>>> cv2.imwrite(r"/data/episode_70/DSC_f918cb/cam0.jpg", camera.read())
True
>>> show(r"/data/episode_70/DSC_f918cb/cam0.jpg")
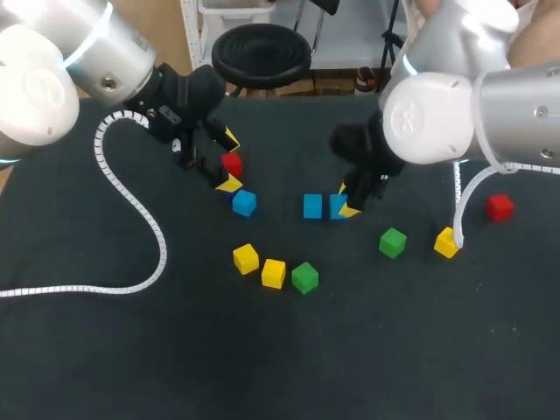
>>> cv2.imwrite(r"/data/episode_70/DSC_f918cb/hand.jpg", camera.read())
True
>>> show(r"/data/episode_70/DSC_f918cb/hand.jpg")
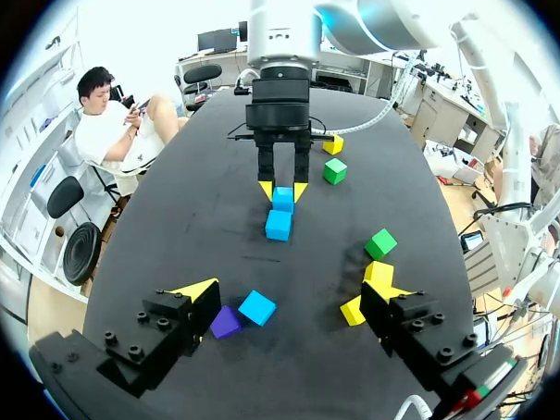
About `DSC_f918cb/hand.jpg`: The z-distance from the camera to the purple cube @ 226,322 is 18.3 cm.
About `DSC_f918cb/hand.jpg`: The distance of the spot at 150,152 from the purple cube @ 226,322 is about 110.0 cm.
